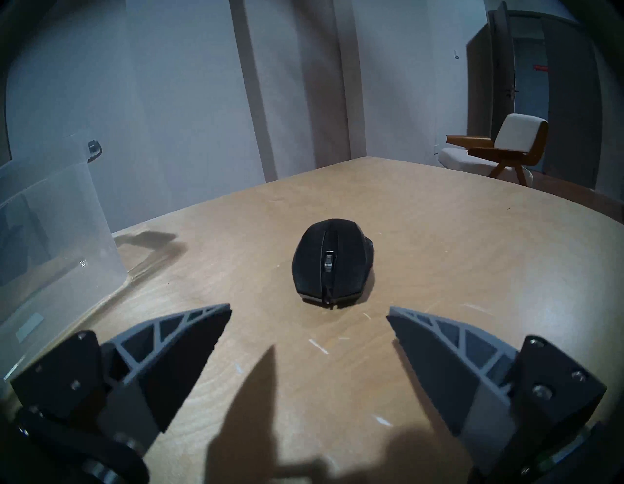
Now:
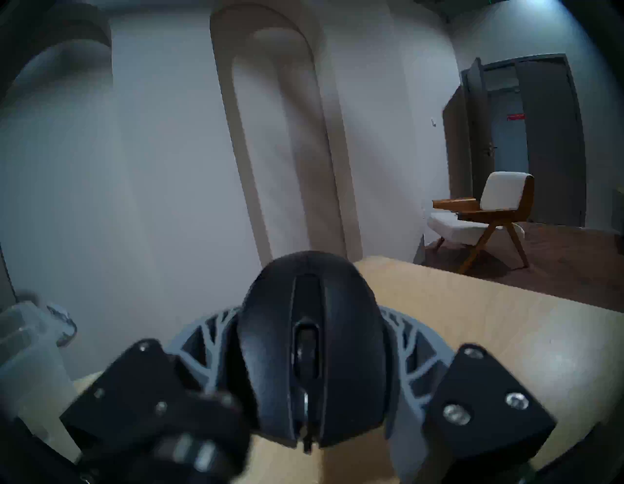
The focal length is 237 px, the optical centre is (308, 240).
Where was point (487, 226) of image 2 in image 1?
[496, 165]
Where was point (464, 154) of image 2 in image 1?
[486, 94]
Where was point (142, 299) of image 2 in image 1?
[153, 209]
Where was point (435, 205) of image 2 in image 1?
[448, 140]
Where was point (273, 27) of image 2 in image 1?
out of view
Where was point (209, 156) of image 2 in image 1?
[215, 66]
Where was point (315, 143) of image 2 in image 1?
[327, 59]
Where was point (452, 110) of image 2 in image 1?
[477, 47]
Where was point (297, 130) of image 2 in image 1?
[308, 44]
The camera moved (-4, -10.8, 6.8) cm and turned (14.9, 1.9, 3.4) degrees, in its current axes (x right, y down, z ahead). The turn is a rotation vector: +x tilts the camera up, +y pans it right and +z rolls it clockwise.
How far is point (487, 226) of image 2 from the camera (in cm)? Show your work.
Match in image 1: (496, 165)
Lens distortion: too large to triangulate
Depth by eye ≈ 176.1 cm
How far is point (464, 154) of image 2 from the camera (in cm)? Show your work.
Match in image 1: (486, 94)
Lens distortion: too large to triangulate
Depth by eye ≈ 325.8 cm
